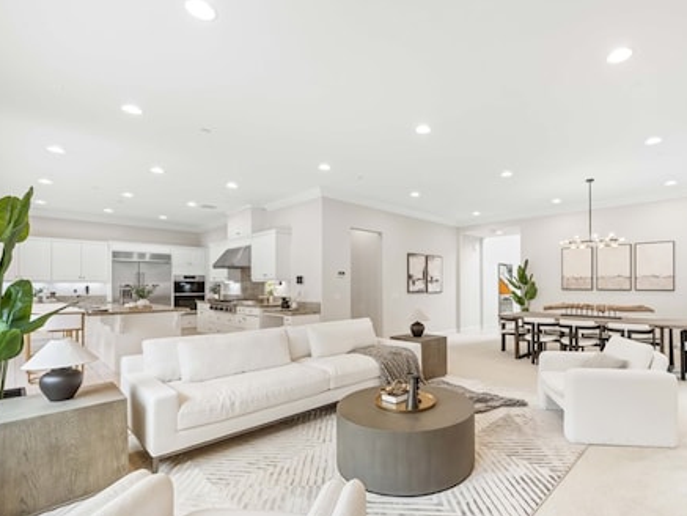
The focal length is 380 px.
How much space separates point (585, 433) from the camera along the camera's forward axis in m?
2.72

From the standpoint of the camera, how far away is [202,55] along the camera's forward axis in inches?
119

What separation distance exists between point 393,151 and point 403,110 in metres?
1.15

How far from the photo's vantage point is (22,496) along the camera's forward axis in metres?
2.40

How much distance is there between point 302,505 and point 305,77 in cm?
304

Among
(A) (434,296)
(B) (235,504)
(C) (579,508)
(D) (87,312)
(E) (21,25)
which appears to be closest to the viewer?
(C) (579,508)

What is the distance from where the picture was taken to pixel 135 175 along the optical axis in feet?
21.4

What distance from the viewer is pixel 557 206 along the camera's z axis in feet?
23.8

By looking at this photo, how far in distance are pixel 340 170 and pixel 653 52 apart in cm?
397

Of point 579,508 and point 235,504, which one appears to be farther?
point 235,504

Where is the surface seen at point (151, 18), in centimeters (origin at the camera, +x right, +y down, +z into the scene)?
(-114, -147, 265)

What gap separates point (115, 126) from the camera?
180 inches

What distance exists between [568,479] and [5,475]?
3251 millimetres

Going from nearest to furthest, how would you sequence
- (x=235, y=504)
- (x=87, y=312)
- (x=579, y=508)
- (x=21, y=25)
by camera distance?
(x=579, y=508)
(x=235, y=504)
(x=21, y=25)
(x=87, y=312)

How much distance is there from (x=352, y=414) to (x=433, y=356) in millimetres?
2444

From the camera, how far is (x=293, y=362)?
4046 mm

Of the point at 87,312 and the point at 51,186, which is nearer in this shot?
the point at 87,312

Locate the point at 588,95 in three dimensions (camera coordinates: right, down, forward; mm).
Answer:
(2152, -1421, 3084)

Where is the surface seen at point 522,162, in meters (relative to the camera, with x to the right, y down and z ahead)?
(2.45, -1.29, 4.90)

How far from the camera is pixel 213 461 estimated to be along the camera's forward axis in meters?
2.94

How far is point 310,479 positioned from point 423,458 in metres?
0.81

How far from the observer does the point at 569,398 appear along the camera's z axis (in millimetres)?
2795

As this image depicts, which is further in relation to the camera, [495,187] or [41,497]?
[495,187]
